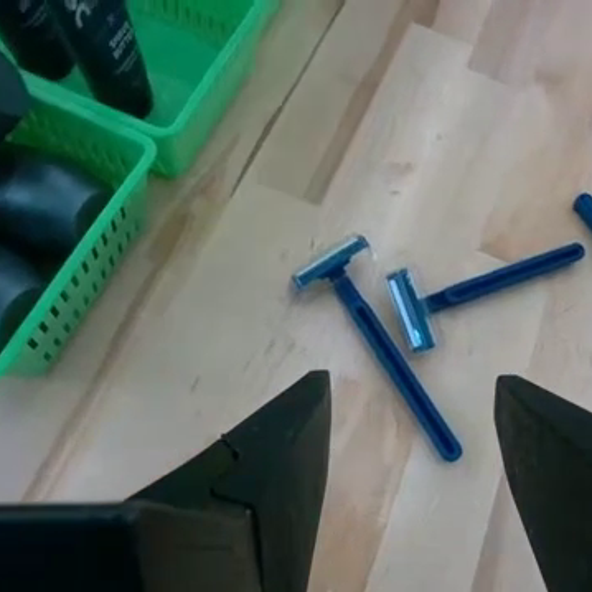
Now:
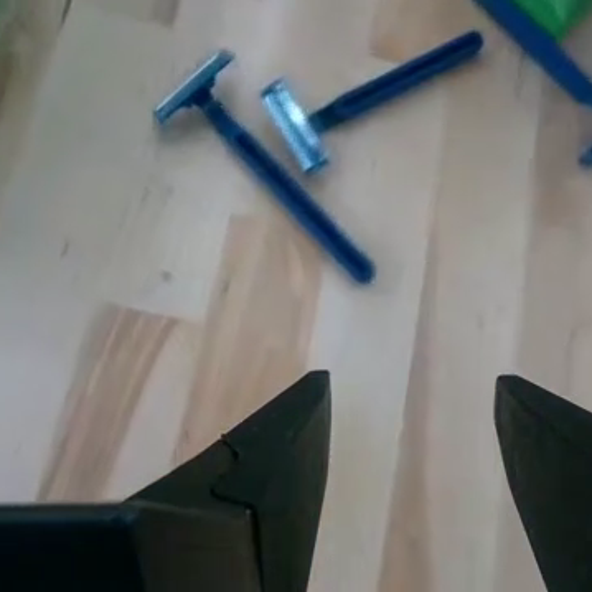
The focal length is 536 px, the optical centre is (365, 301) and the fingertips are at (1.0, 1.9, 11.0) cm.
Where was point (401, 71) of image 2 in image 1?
[509, 270]
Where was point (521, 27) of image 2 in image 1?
out of view
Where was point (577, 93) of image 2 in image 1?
out of view
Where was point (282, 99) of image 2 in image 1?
[403, 283]
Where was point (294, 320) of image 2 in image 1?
[380, 484]
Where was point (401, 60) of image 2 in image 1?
[510, 260]
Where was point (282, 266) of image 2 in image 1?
[377, 431]
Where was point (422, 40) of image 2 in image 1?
[530, 245]
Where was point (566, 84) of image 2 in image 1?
out of view
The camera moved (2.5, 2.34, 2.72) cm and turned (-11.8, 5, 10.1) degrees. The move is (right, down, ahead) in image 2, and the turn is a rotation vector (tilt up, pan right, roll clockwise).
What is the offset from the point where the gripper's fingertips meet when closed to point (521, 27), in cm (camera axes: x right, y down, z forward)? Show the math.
Match in image 1: out of view, so can't triangulate
Depth ~ 26.2 cm
Right of the camera = (x - centre x) * depth / focal length = (521 - 365) * 26.2 / 536 = 7.6 cm
Down from the camera = (y - centre y) * depth / focal length = (27 - 301) * 26.2 / 536 = -13.4 cm
From the fingertips = (right, down, depth) - fingertips = (7.6, -13.4, 26.2) - (1.0, 1.9, 11.0) = (6.6, -15.3, 15.2) cm
Between the fingers? no
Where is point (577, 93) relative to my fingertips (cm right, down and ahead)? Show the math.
Match in image 1: out of view, so can't triangulate
Depth ~ 25.8 cm
Right of the camera = (x - centre x) * depth / focal length = (577 - 365) * 25.8 / 536 = 10.2 cm
Down from the camera = (y - centre y) * depth / focal length = (93 - 301) * 25.8 / 536 = -10.0 cm
From the fingertips = (right, down, depth) - fingertips = (10.2, -10.0, 25.8) - (1.0, 1.9, 11.0) = (9.2, -11.9, 14.8) cm
Between the fingers? no
